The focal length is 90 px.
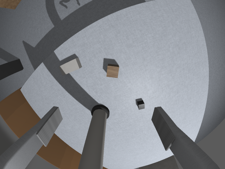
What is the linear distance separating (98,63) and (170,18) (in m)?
0.373

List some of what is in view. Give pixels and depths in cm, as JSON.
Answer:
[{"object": "block", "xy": [112, 70], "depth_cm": 32.0}]

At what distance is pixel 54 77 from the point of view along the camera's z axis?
0.376 meters

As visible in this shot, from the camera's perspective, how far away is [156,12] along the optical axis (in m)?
0.261

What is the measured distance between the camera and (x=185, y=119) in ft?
1.580

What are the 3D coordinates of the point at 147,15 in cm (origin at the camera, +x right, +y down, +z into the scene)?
(13.7, -27.1, 27.0)

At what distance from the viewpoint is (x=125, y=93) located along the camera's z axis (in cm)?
40.0

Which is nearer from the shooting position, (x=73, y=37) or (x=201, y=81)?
(x=73, y=37)

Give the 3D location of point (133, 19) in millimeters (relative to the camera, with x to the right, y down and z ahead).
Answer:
(79, -246, 281)

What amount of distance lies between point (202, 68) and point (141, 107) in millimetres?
434

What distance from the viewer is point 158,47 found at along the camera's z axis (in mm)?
319

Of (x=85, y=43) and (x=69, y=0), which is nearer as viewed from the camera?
(x=85, y=43)

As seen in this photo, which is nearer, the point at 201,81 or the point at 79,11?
the point at 201,81

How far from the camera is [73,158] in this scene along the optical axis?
567 mm

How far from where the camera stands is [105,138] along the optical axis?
0.533 m

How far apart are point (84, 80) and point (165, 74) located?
360 millimetres

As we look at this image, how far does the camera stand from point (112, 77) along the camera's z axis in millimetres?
373

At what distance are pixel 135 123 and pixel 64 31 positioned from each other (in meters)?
1.220
